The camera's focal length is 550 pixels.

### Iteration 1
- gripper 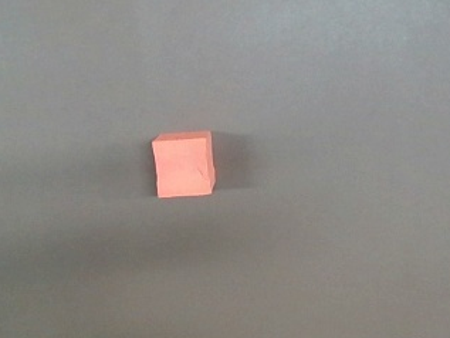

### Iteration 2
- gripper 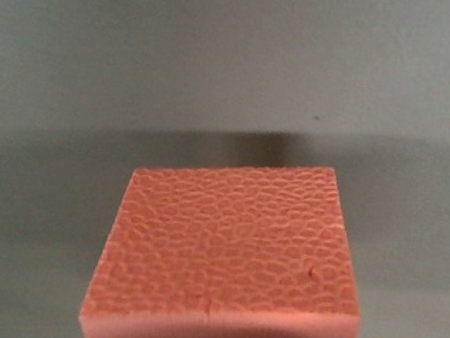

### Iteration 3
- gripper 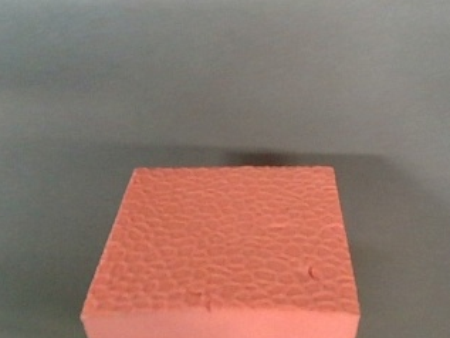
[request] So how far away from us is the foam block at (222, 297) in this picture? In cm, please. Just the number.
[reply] 12.0
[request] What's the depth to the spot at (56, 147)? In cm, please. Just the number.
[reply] 23.5
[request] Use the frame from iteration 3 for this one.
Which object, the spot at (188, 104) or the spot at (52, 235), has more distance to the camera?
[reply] spot at (52, 235)
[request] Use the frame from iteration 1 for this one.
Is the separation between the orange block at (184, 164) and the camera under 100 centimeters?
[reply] Yes
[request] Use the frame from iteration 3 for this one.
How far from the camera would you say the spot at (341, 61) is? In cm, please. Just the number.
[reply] 19.4
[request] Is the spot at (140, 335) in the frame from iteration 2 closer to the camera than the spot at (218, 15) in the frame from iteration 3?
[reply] Yes
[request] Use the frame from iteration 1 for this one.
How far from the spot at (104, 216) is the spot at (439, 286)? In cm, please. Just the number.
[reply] 42.0
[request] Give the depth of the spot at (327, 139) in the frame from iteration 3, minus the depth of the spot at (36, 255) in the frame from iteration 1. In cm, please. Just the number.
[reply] -49.5
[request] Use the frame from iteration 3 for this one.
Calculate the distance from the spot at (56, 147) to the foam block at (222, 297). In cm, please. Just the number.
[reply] 13.9
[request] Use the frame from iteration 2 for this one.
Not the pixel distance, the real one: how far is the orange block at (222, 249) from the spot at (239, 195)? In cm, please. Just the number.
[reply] 2.2
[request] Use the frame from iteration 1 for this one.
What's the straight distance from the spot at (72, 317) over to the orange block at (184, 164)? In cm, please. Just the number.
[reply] 26.5
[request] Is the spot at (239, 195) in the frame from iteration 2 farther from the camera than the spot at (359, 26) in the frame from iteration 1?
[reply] No
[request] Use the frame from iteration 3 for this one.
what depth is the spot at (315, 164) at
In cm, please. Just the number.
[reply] 20.8
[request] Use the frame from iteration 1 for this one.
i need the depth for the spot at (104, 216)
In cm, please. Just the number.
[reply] 68.3
